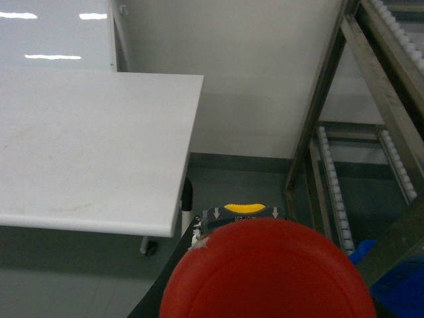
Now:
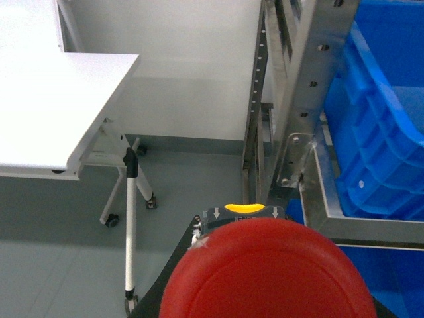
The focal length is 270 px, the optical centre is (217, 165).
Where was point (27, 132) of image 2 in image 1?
[104, 179]
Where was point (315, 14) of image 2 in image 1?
out of view
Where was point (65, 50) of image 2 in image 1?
[118, 69]
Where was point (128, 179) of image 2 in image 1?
[184, 213]
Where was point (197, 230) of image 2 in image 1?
on the gripper
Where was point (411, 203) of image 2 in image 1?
out of view
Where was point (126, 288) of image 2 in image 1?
out of view
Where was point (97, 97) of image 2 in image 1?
[173, 131]
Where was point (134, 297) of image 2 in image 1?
out of view
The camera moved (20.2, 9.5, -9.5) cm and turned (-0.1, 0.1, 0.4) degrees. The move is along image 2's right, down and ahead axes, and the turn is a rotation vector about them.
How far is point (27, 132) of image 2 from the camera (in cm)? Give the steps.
Match in image 1: (104, 179)
Lens distortion: small
With the camera's turn undone = (104, 179) rotated by (0.1, -0.1, -0.4) degrees = (104, 179)
Disparity in x = 104 − 27 = 77 px
Pixels from centre = 104 − 217 = -113 px
Depth = (focal length × move right − pixels from centre × move ahead) ÷ disparity = (270 × 20.2 − (-113) × (-9.5)) ÷ 77 = (5454 − 1073.5) ÷ 77 = 4380.5 ÷ 77 = 56.9 cm
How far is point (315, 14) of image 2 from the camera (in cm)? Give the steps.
Match in image 1: out of view, so can't triangulate
Depth by eye ≈ 30.1 cm
